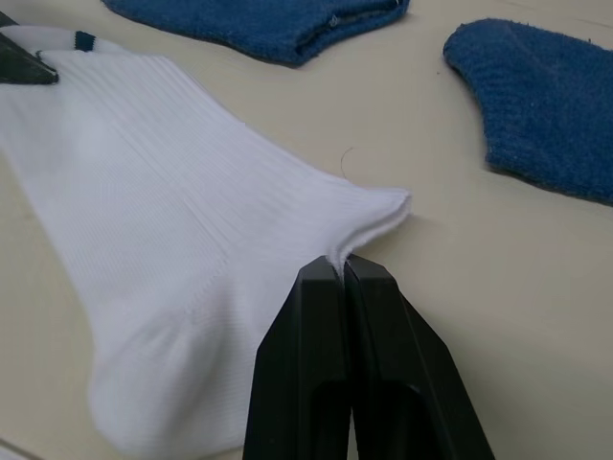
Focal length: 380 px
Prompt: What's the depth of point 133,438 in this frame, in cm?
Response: The camera is 8.3 cm from point 133,438.

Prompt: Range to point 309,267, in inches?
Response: That's 3.3 in.

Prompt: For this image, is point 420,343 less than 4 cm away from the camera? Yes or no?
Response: no

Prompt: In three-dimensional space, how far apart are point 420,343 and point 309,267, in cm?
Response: Straight line: 3.0 cm.

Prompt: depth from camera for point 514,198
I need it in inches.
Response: Looks like 5.2 in.

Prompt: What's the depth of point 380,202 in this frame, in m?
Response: Close to 0.117 m.

